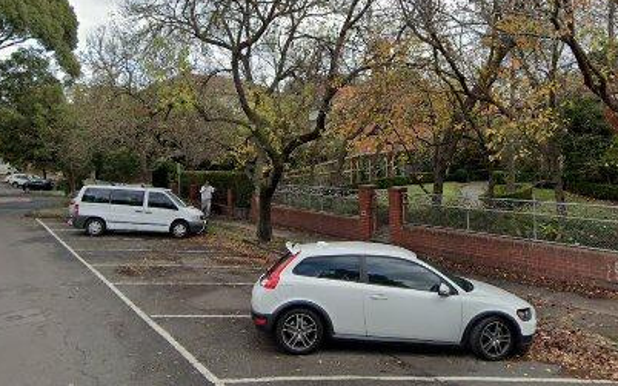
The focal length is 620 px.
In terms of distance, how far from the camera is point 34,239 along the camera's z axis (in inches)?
839

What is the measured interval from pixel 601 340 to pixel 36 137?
35.5 meters

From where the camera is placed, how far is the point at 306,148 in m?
27.8

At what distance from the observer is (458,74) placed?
47.5 ft

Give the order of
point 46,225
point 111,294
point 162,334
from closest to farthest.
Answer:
point 162,334
point 111,294
point 46,225

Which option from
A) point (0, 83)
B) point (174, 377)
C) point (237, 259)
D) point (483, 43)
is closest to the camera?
point (174, 377)

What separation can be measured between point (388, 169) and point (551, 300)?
2578cm

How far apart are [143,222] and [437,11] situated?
43.7 feet

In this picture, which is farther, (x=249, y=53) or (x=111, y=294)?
(x=249, y=53)

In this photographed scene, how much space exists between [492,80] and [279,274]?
32.4ft

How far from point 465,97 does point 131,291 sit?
1033 centimetres

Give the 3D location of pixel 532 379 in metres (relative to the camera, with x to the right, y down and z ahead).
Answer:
(2.76, 2.29, 7.55)

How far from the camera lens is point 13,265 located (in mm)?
15554

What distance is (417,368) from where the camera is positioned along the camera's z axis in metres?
7.83

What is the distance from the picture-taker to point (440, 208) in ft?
55.4

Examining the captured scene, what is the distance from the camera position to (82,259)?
16.7 meters

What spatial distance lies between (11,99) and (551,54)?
96.0ft

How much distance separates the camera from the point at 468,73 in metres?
16.6

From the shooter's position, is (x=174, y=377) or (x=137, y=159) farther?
(x=137, y=159)

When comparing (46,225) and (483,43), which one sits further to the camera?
(46,225)

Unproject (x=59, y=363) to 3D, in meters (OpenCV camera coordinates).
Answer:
(-3.02, 2.07, 7.84)

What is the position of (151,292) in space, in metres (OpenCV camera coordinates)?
(-3.05, 1.93, 12.36)

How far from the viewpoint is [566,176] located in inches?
1140
